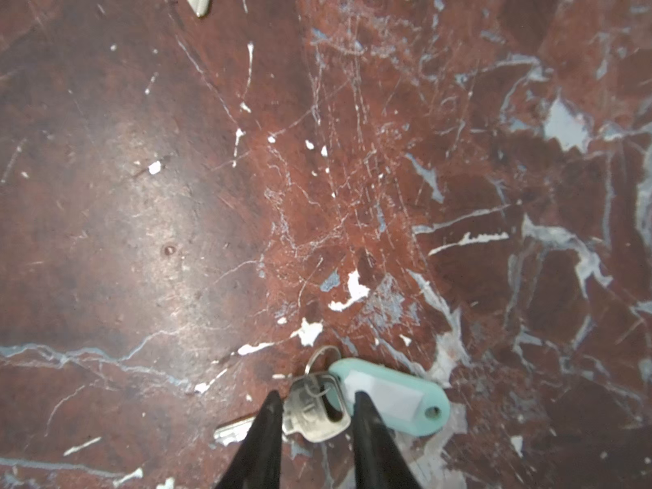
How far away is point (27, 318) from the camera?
0.329 feet

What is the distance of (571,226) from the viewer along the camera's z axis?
11.3cm

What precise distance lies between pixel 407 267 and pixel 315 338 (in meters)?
0.045

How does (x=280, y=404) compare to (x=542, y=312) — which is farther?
(x=542, y=312)

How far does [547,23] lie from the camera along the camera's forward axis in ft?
0.359

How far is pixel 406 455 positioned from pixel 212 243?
4.35 inches

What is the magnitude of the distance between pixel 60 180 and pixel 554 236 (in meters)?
0.191

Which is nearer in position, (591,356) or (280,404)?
(280,404)

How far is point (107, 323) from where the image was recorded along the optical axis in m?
0.102

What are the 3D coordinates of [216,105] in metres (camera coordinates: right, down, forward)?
(-0.042, -0.049, 0.102)

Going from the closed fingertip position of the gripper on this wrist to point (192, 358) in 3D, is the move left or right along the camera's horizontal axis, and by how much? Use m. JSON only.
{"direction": "left", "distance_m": 0.047}

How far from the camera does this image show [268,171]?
0.104m

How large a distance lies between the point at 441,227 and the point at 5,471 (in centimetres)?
19.3

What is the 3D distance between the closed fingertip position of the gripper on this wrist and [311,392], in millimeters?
8

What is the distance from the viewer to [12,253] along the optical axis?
0.326 ft

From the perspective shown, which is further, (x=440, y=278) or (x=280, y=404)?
(x=440, y=278)

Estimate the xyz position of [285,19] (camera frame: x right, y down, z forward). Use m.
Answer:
(-0.015, -0.079, 0.103)

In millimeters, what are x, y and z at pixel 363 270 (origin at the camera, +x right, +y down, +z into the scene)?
(14, 10, 108)

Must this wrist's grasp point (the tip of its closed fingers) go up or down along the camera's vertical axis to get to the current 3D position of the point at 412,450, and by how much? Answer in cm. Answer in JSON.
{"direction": "down", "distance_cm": 2.6}

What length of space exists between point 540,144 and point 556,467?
122mm

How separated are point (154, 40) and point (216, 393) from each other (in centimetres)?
12.8

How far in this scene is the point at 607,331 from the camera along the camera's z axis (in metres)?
0.115

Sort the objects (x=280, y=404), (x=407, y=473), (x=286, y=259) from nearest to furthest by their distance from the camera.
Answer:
1. (x=407, y=473)
2. (x=280, y=404)
3. (x=286, y=259)

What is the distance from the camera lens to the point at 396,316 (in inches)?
4.31

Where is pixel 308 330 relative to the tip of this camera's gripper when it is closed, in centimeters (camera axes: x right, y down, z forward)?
(-0.2, -1.9, 1.4)

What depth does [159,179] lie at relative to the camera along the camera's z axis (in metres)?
0.102

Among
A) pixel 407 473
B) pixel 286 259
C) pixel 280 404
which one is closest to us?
pixel 407 473
